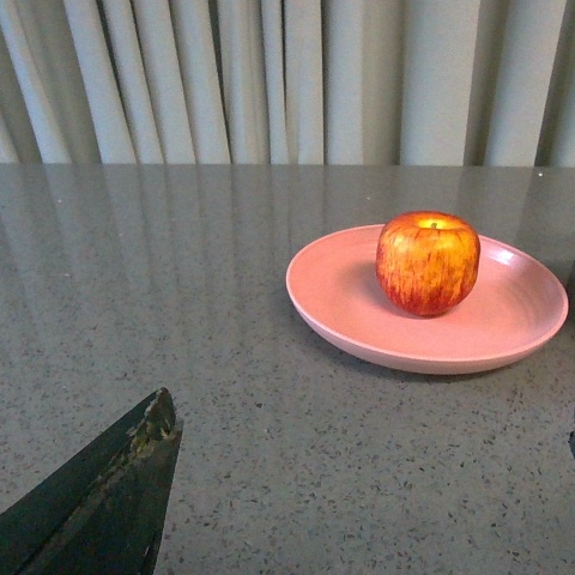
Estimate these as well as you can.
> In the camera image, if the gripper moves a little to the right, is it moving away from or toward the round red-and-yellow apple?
toward
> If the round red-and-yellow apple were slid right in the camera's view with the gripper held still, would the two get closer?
no
